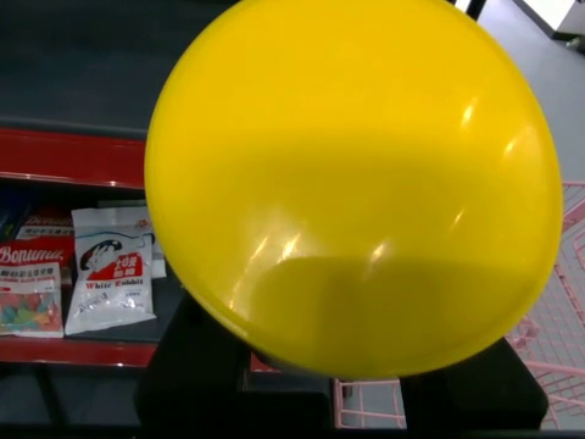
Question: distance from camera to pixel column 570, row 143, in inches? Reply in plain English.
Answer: 92.9 inches or so.

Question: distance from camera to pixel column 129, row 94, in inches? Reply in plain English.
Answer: 14.2 inches or so.

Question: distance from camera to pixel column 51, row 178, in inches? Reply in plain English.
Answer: 12.7 inches or so.

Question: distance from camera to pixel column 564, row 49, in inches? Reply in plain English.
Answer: 119.2 inches or so.

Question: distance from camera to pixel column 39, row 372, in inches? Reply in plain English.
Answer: 37.4 inches or so.

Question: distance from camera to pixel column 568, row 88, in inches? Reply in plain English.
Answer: 106.6 inches or so.

